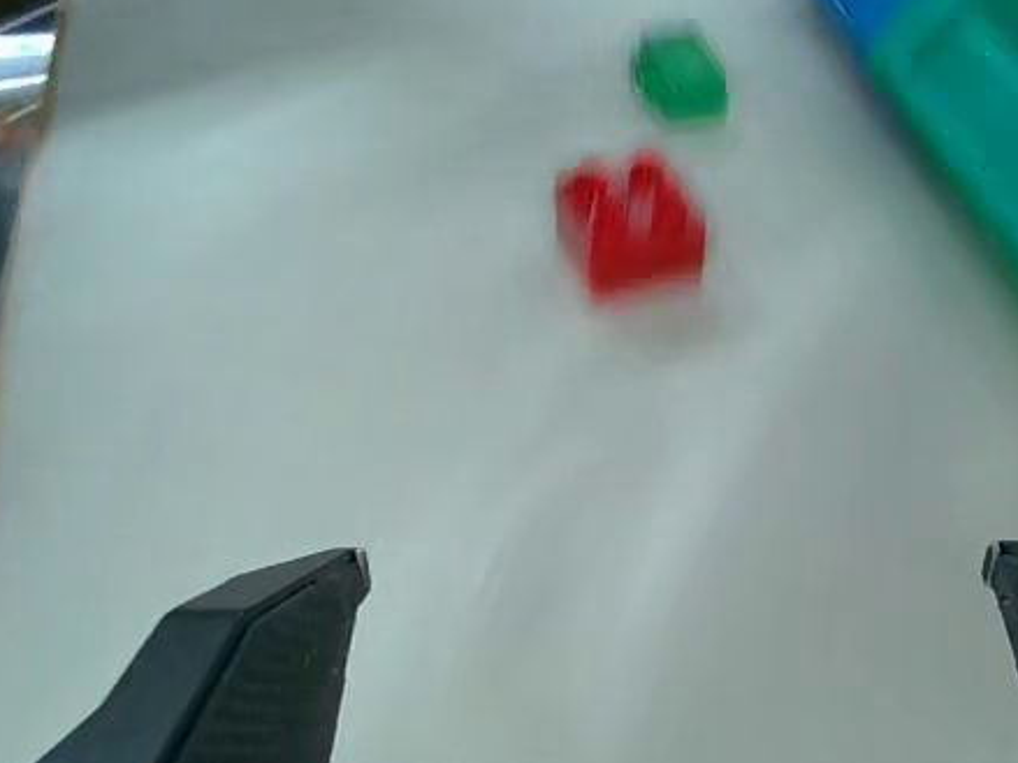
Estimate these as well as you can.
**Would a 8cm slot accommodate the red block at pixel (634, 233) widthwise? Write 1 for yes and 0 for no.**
1

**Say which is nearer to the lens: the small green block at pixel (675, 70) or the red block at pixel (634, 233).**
red block

